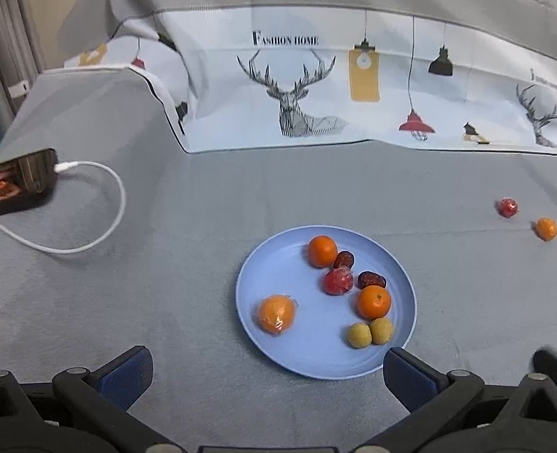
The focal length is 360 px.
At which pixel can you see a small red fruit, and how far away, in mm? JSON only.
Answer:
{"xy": [506, 206], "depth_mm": 495}

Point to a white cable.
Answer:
(123, 201)

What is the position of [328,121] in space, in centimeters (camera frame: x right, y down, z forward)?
(9.3, -19.6, 63.7)

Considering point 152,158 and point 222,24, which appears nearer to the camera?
point 152,158

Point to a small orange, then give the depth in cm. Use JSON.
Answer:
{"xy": [545, 229], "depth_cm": 46.6}

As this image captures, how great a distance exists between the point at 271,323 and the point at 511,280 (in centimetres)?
34.4

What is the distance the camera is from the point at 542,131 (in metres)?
0.673

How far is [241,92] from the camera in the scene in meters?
0.631

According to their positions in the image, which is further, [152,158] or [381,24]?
[381,24]

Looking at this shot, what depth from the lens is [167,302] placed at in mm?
361

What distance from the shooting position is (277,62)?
24.74 inches

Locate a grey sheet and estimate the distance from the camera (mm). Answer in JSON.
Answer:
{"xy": [205, 193], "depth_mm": 504}

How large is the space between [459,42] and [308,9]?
30.9 centimetres

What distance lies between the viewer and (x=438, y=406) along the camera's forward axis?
0.071m

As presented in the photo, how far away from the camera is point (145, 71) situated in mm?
477

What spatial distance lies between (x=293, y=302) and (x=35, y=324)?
0.243 m

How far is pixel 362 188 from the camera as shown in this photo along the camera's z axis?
0.527m

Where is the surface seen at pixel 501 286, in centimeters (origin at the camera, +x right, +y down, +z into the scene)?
(30.2, 7.3, 40.7)

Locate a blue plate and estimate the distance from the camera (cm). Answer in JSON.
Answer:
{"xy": [309, 355], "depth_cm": 33.7}

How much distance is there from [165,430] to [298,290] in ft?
0.676

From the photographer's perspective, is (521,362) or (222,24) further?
(222,24)

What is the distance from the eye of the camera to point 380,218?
0.484 metres
